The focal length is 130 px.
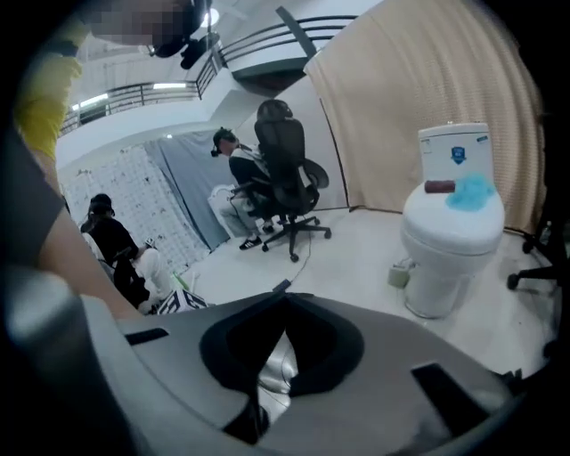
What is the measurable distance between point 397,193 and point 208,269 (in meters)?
1.964

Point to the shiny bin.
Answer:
[273,369]

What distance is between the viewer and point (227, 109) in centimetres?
208.4

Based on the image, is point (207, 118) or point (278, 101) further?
point (207, 118)

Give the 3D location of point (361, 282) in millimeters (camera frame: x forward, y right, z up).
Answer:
(626, 398, -293)

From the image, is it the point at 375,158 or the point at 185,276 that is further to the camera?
the point at 185,276

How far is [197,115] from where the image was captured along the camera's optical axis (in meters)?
2.020

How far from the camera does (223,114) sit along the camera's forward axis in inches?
85.93

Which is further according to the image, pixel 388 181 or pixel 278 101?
pixel 388 181

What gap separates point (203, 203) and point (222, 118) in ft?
7.004

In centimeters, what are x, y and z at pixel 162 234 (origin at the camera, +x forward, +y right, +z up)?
(130.8, -150.8, -9.1)

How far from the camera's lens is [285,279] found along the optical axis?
0.806m

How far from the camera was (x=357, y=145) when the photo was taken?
1043 millimetres

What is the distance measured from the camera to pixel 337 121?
1064 mm

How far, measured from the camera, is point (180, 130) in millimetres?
1933

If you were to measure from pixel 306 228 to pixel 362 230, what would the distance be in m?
0.474

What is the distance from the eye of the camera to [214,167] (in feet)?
5.853

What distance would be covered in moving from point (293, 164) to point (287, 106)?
405 millimetres
